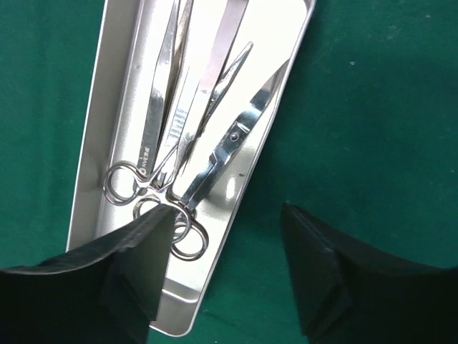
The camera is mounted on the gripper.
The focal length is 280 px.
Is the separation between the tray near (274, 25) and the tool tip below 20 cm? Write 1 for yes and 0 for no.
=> 1
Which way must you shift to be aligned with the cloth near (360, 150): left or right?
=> Looks like right.
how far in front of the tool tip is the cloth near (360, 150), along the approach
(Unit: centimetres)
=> Roughly 2.0 cm ahead of the tips.
